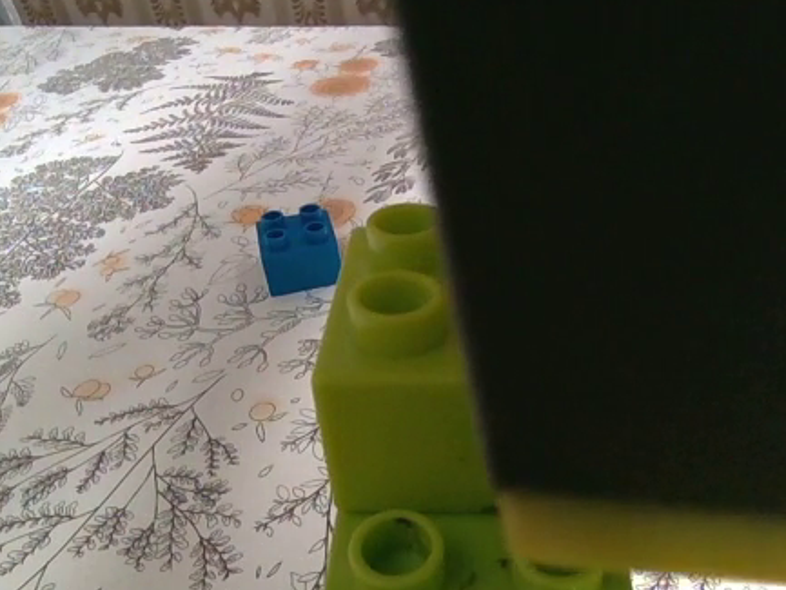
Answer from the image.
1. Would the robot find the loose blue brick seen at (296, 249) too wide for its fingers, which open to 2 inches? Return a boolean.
False
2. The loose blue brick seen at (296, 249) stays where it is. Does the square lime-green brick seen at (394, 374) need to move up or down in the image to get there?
up
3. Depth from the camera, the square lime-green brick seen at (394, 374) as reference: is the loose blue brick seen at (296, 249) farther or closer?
farther
